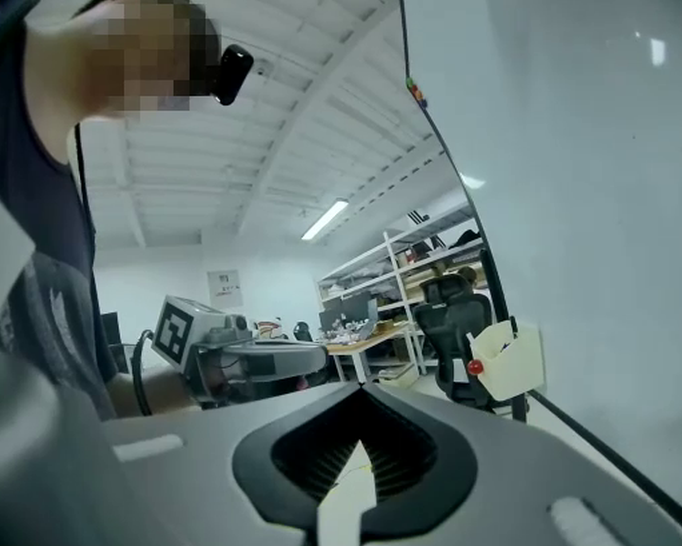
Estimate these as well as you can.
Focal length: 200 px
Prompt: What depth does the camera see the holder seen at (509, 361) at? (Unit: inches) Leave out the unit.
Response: 9.7

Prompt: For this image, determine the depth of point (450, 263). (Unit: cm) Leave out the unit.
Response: 212.4

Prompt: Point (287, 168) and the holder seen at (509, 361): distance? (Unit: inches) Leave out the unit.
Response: 104.0

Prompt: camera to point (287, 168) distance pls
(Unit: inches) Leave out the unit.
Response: 90.2

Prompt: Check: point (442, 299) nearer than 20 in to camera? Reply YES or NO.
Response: NO

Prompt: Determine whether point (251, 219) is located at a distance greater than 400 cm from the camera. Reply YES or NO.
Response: NO

